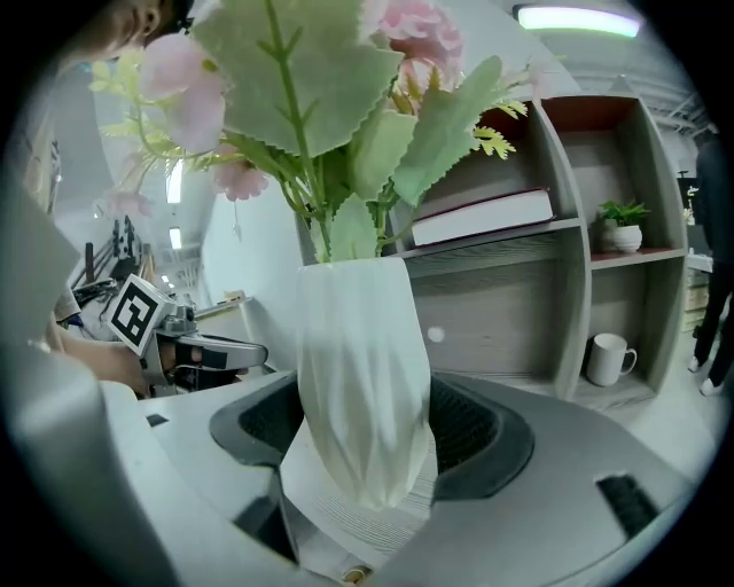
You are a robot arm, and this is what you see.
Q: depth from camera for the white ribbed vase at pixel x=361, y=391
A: 7.4 cm
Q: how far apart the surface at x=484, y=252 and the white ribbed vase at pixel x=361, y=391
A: 39.0 cm
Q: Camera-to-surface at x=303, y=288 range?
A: 8.5 cm
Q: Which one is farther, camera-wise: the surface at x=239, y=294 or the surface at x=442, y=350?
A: the surface at x=239, y=294
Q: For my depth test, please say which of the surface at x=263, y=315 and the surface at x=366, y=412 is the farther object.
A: the surface at x=263, y=315
